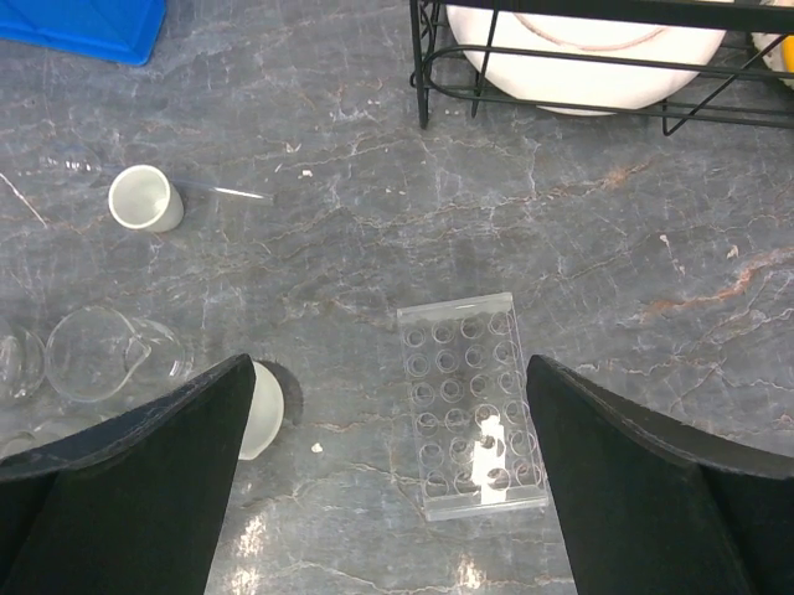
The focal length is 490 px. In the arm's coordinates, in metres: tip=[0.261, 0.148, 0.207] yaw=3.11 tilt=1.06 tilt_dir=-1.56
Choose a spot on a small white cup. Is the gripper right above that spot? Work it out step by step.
Small white cup: pixel (143, 198)
Spot straight below the gripper: (414, 380)
Error right in the image ≈ -0.192 m
Error up in the image ≈ 0.130 m
Image right, in the arm's axes = (cos(yaw), sin(yaw)) = (cos(3.11), sin(3.11)) = (-1.000, 0.032)
Image up, in the arm's axes = (-sin(yaw), cos(yaw)) = (-0.032, -1.000)
Move = error right · image right + error up · image up = -0.192 · (-1.000, 0.032) + 0.130 · (-0.032, -1.000) = (0.188, -0.136) m
New position = tip + move = (0.261, 0.148) + (0.188, -0.136) = (0.449, 0.012) m
Length of the move = √(0.188² + (-0.136)²) = 0.232 m
Lined up (within 0.02 m)? 0.232 ≥ 0.02, so no
